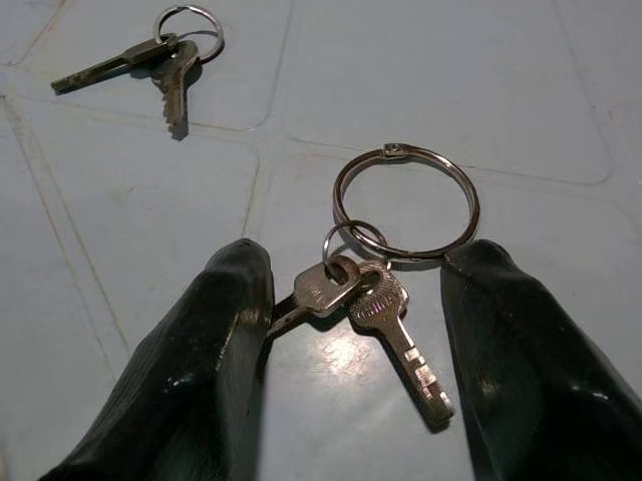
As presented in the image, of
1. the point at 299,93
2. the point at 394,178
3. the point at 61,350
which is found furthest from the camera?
the point at 299,93

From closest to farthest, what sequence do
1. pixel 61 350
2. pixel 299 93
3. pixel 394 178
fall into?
pixel 61 350 → pixel 394 178 → pixel 299 93

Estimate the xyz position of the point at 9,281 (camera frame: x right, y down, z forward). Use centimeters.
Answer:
(-8.3, 1.2, 10.7)

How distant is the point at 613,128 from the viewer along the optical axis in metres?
0.127

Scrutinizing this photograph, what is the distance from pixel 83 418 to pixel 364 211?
0.275 ft

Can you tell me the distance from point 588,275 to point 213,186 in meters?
0.104

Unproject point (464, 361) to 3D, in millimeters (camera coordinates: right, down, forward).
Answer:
(32, 28, 89)

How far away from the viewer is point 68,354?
9.5 cm

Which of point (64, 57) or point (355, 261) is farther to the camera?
point (64, 57)

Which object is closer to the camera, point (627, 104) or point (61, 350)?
point (61, 350)

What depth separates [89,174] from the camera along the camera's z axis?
126 mm

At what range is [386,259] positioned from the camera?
109 mm

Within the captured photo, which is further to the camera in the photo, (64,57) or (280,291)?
(64,57)

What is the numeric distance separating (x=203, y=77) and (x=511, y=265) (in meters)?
0.120

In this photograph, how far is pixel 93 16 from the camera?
17.3 centimetres

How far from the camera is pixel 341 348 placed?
0.100 metres

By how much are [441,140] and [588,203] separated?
0.147ft

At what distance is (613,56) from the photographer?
145 millimetres

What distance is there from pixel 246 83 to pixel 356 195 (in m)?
0.063

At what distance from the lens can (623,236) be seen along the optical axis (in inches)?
4.19

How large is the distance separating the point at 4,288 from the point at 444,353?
0.375 feet

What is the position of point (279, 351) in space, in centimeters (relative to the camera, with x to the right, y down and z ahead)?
(-1.0, 2.9, 10.0)

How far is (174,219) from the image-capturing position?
0.377 feet
